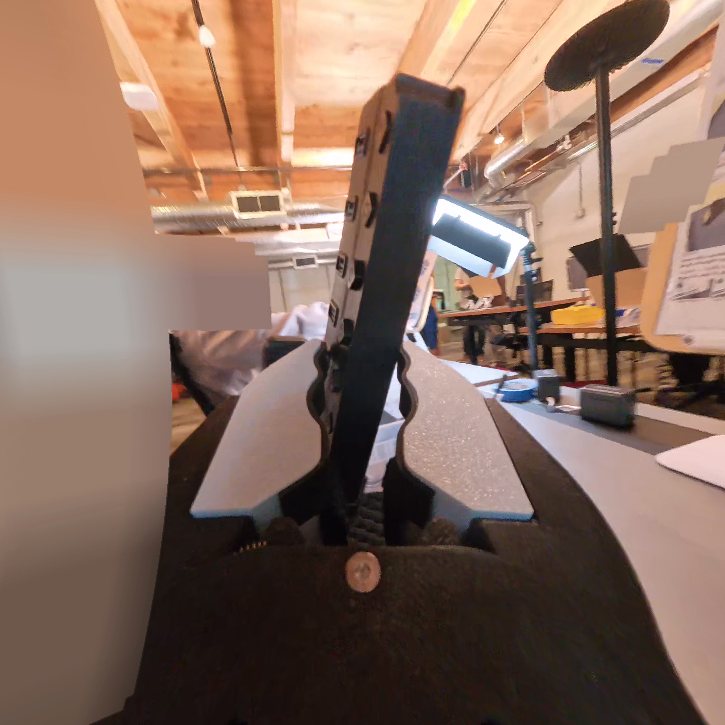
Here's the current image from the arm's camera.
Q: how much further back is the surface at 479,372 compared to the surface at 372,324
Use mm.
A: 896 millimeters
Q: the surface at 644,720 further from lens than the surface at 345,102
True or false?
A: false
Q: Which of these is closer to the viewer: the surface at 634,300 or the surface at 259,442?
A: the surface at 259,442
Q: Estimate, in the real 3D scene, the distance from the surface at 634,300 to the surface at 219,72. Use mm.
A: 3951 millimeters
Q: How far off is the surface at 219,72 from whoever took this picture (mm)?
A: 2911 millimeters
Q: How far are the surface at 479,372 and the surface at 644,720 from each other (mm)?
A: 1034 millimeters
